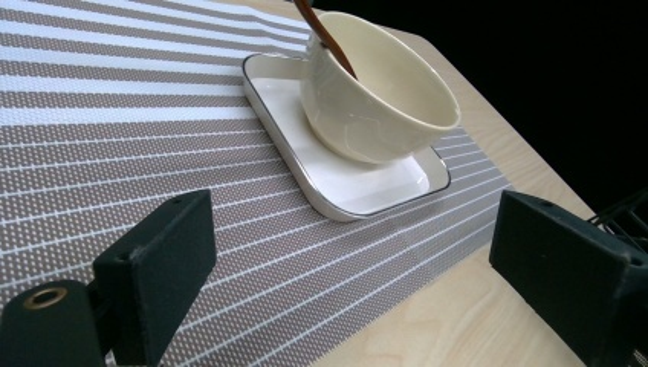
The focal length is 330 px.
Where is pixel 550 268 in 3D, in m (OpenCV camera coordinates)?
(0.053, 0.020, 0.077)

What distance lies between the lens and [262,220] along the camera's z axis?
0.185 metres

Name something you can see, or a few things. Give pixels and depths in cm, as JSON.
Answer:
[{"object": "plate", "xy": [359, 184], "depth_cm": 24.2}]

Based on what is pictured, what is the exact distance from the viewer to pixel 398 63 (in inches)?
11.03

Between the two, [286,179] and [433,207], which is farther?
[433,207]

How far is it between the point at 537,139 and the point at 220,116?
1.345 metres

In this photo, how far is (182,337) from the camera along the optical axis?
5.20 inches

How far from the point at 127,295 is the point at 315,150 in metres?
0.188

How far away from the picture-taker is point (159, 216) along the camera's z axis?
7.6 cm

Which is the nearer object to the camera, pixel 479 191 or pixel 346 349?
pixel 346 349

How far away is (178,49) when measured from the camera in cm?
24.0

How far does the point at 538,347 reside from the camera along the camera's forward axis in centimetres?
23.3

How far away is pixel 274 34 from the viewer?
1.070ft

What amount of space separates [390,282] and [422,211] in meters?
0.081

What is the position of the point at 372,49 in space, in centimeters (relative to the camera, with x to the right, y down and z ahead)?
(4.0, -11.2, 27.6)

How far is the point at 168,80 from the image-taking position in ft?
0.711

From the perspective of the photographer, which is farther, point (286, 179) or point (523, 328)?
point (523, 328)

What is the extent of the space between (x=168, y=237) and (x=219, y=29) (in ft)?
0.866
